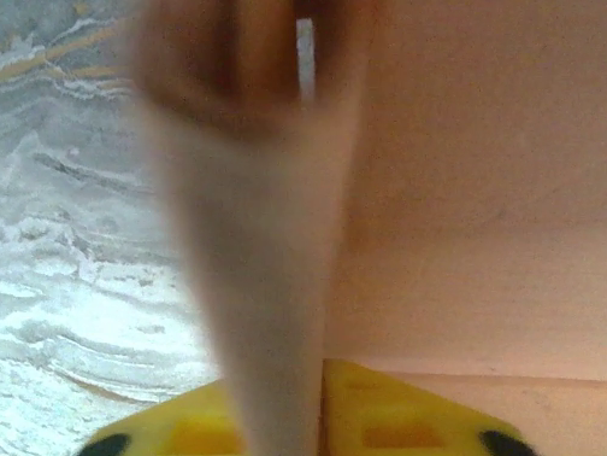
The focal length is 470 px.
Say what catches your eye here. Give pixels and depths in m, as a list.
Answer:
- box (257,281): 0.097 m

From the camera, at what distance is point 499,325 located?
10.3 centimetres

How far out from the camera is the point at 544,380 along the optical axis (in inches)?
4.20

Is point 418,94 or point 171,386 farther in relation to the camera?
point 171,386

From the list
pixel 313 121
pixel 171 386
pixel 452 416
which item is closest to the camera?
pixel 452 416

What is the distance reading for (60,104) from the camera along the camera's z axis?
0.310ft

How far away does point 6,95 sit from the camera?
0.310 feet

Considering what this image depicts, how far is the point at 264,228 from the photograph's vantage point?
0.094 meters

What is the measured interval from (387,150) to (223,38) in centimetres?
3.7

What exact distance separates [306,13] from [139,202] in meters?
0.052

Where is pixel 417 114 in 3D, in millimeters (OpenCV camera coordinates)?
(22, -22, 89)

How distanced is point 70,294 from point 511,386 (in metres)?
0.103

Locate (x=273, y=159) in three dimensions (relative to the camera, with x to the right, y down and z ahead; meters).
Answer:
(-0.006, -0.013, 0.091)

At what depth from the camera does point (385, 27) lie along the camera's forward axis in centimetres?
8.4

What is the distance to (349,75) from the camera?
3.41 inches

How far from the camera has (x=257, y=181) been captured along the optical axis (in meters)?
0.092
